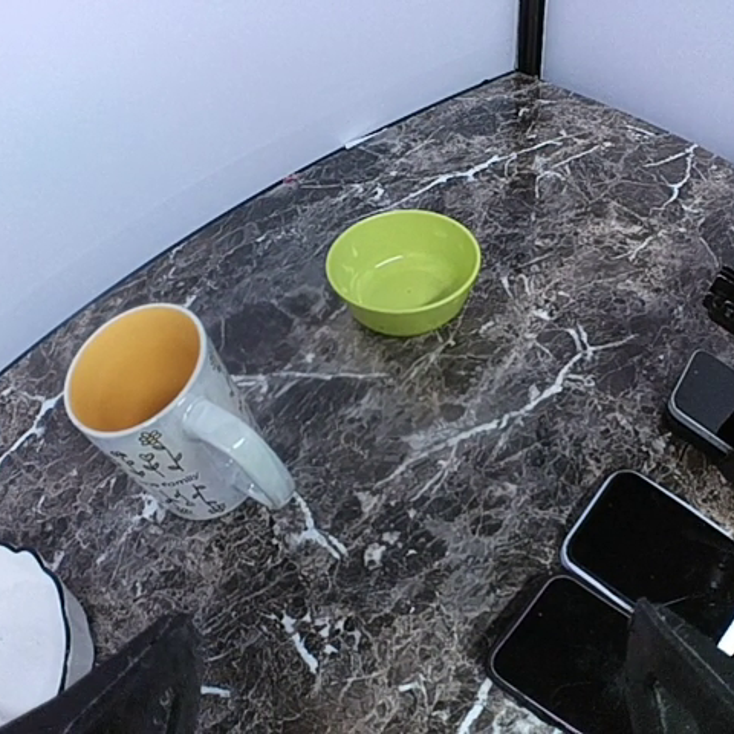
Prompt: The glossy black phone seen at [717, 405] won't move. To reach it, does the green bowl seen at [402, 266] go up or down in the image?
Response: down

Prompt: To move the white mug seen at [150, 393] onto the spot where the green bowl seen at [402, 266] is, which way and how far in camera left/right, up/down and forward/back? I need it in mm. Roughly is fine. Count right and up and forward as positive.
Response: (+159, +99, +119)

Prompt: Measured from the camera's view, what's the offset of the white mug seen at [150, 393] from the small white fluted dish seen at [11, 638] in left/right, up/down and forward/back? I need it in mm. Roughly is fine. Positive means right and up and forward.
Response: (+113, +171, +44)

